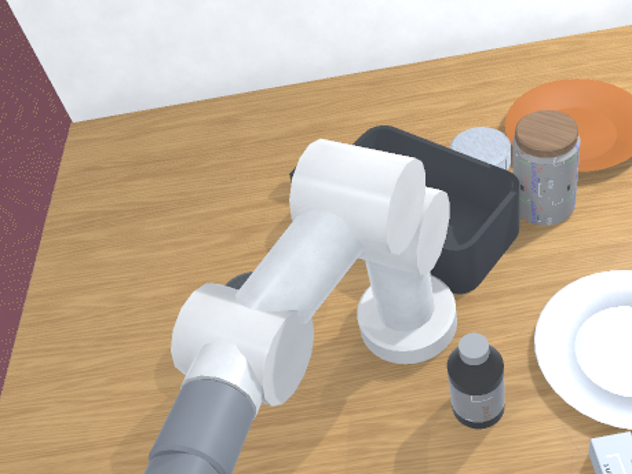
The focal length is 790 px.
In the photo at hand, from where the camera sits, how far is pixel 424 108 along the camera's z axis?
1216mm

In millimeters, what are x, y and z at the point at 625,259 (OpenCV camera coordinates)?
(383, 28, 952)

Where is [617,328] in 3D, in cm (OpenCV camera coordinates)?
(34.6, 10.5, 88.6)

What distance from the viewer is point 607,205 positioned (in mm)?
1015

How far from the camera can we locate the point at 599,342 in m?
0.88

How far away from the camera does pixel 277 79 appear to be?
135.0 centimetres

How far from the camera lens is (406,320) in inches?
34.96

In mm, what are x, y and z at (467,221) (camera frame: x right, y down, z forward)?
(202, -21, 1040)

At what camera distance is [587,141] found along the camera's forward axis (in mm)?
1095

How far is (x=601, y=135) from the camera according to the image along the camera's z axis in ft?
3.60

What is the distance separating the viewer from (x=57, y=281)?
1.11 m

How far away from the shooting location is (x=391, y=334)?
0.91 meters
